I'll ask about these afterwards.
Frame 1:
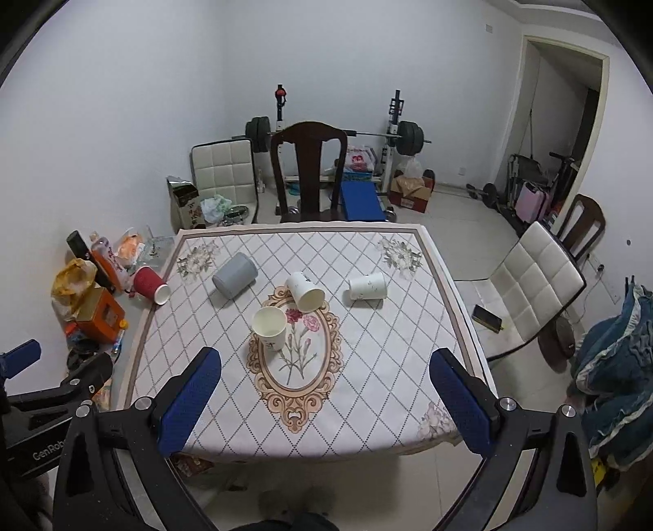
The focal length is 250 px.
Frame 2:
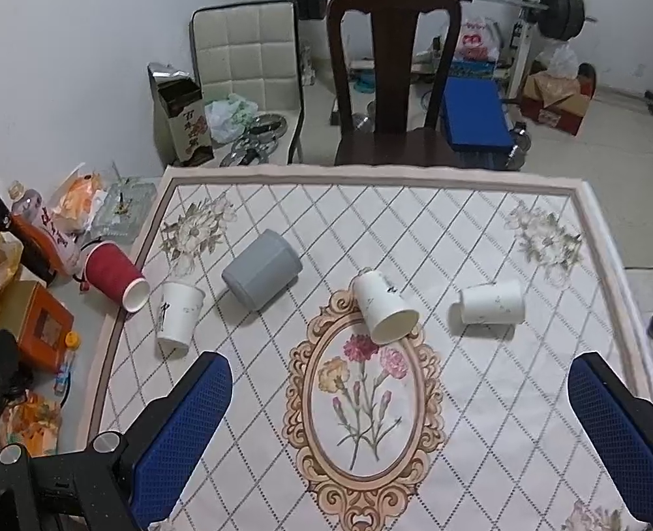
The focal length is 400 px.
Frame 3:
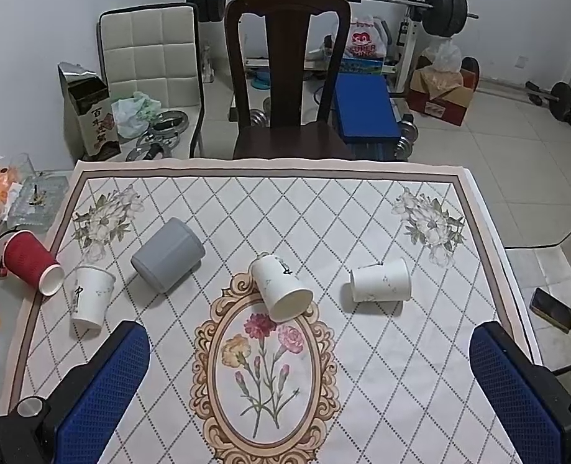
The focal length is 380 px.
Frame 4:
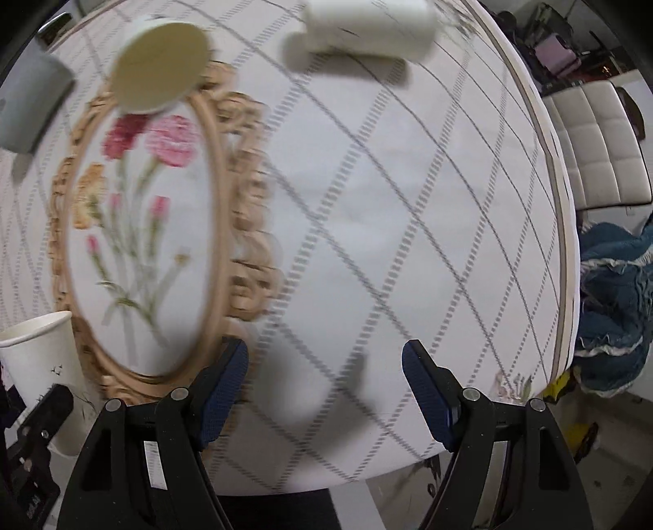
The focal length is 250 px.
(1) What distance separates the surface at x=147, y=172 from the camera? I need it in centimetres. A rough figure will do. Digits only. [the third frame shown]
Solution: 80
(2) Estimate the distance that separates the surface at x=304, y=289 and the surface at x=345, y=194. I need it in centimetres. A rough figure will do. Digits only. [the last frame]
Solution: 7
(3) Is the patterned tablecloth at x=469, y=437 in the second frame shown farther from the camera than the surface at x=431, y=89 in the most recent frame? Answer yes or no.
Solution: Yes.
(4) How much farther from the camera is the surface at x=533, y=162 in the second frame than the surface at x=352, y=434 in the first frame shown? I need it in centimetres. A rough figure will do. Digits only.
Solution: 140
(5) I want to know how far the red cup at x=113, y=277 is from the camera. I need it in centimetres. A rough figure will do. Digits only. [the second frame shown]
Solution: 61
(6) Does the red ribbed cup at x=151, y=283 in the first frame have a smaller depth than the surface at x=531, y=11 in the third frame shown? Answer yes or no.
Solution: Yes.
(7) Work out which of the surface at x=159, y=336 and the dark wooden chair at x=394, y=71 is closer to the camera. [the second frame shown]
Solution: surface at x=159, y=336
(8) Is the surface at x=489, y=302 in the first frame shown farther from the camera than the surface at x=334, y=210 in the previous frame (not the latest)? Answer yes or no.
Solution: Yes.
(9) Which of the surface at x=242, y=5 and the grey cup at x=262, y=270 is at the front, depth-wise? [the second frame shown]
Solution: grey cup at x=262, y=270
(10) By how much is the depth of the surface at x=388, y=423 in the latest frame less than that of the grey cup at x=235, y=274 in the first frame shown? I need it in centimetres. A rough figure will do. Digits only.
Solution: 45
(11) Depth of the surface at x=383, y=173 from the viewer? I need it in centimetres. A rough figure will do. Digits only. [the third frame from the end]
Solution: 78
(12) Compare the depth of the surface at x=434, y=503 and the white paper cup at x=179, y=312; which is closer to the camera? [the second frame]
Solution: surface at x=434, y=503
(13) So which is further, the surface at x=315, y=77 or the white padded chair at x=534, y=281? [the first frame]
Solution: surface at x=315, y=77
